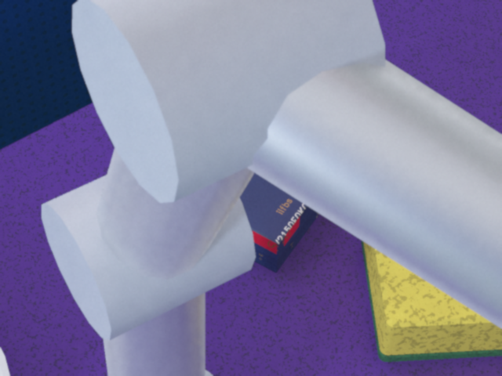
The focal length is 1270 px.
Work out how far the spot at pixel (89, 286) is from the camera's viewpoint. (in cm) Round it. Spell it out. forty-three centimetres
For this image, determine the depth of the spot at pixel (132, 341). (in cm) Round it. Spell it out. forty-seven centimetres
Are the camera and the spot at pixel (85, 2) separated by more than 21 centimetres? yes
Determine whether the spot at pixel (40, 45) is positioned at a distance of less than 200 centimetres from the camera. yes
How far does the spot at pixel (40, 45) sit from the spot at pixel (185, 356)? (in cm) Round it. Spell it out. fifty-three centimetres
